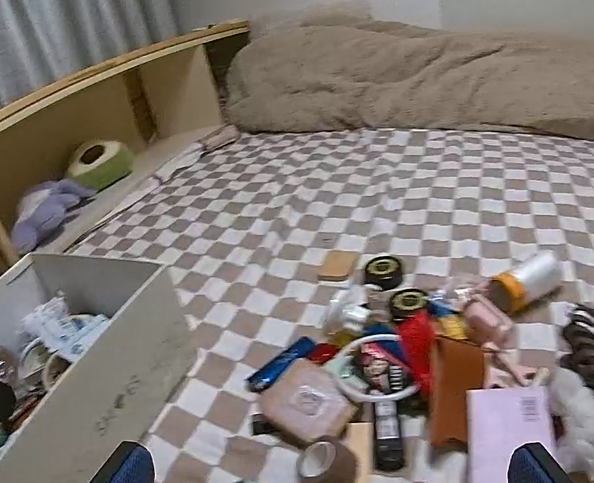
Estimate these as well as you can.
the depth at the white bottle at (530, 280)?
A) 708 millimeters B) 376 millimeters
B)
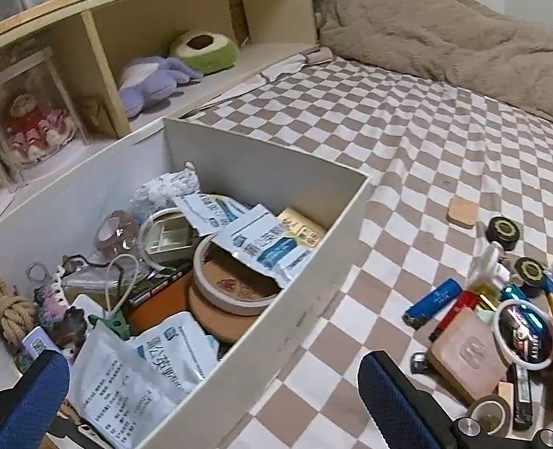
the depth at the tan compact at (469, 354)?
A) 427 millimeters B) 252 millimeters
B)
